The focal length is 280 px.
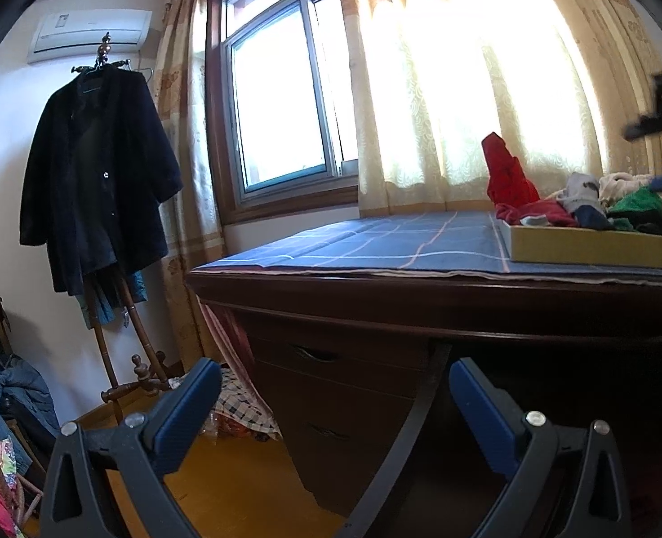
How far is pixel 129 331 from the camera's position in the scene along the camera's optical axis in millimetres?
1102

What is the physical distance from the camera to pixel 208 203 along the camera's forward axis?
1221mm

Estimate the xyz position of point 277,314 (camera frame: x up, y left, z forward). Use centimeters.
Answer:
(-5.4, 6.4, 31.9)

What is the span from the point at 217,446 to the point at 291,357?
0.838 metres

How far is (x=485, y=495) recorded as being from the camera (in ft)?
0.440

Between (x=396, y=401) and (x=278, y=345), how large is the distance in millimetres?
189

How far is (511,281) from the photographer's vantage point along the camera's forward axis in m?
0.172

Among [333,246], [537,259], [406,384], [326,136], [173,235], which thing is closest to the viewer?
[537,259]

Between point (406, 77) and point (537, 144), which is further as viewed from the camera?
point (406, 77)

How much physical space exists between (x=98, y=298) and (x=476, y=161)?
146.4 centimetres

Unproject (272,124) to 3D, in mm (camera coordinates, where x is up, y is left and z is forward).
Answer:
(665, 269, 1118)

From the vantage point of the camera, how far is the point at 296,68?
950 mm

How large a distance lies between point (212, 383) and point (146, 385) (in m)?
1.230

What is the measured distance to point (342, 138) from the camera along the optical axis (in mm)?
954

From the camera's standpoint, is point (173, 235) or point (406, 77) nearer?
point (406, 77)

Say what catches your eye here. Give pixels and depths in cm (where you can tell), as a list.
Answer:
- desk drawers [334, 371]: 35.0 cm
- peak [507, 173]: 27.8 cm
- shallow yellow-sided drawer [590, 245]

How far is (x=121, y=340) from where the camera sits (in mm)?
1063

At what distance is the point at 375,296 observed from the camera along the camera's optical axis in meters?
0.236
